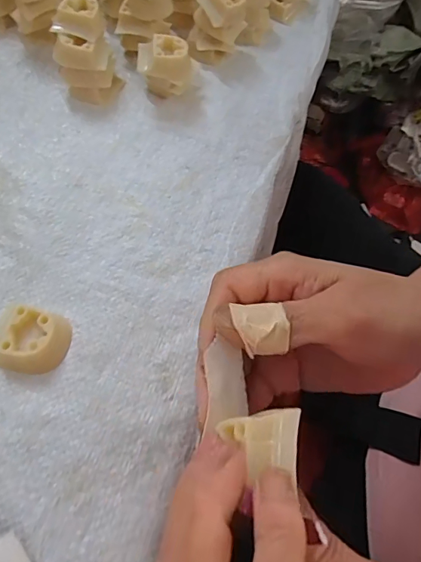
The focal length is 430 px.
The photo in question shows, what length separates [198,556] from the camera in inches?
5.50

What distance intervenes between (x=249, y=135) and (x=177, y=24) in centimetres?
16.6

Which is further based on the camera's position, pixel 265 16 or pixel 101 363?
pixel 265 16

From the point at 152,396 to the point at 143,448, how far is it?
2.7cm

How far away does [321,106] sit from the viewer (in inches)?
48.75

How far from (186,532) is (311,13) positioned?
1.602 ft

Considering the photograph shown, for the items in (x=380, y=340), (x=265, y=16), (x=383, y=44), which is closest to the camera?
(x=380, y=340)

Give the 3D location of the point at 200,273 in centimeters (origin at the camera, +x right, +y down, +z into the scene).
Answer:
(-0.8, -0.7, 29.4)

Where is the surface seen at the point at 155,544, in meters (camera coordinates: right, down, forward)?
(-0.029, 0.126, 0.228)

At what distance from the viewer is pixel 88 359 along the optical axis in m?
0.262

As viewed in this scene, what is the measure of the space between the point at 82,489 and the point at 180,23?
413mm

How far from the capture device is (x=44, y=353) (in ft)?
0.812

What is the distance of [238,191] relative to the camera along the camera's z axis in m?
0.329

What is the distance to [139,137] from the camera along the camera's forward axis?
1.130 ft

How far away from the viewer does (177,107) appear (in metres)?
0.363

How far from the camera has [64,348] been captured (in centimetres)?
25.7

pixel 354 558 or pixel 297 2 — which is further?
pixel 297 2

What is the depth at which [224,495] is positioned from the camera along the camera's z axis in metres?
0.150

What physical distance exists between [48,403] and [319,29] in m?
0.433

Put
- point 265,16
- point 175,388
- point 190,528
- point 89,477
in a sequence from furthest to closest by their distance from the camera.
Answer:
point 265,16
point 175,388
point 89,477
point 190,528

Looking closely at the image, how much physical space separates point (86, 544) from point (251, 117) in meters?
0.321

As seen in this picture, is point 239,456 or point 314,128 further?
point 314,128

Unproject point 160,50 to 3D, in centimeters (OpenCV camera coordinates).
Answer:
(-4.1, -18.8, 32.6)
